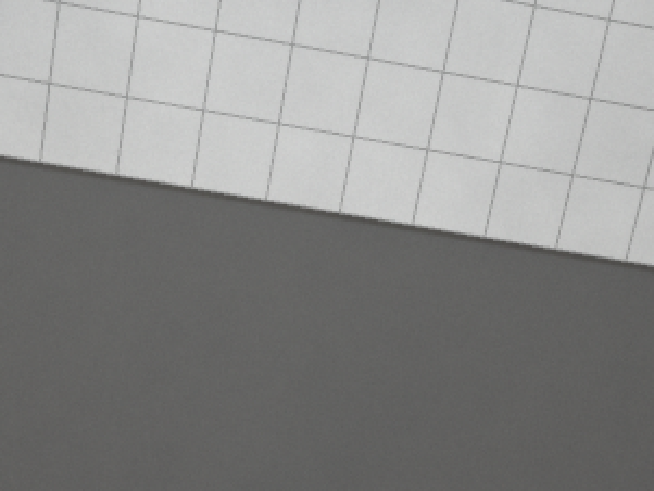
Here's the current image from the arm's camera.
**Question:** From the camera, how far is pixel (631, 27) in inches? A rough figure will do. Number only.
**Answer:** 8

**Question:** Find the distance between pixel (96, 153) and the camera. I need it in inches. A rough figure will do. Number only.
**Answer:** 8

**Question:** Tell me the distance from the viewpoint to pixel (450, 429). I need it in inches. A rough figure will do. Number only.
**Answer:** 9

**Question:** Determine whether pixel (151, 307) is positioned at a distance of less than 3.7 inches from the camera. Yes or no?
**Answer:** No

**Question:** distance from pixel (140, 140) to pixel (348, 483) in inches? A rough figure will do. Number only.
**Answer:** 4

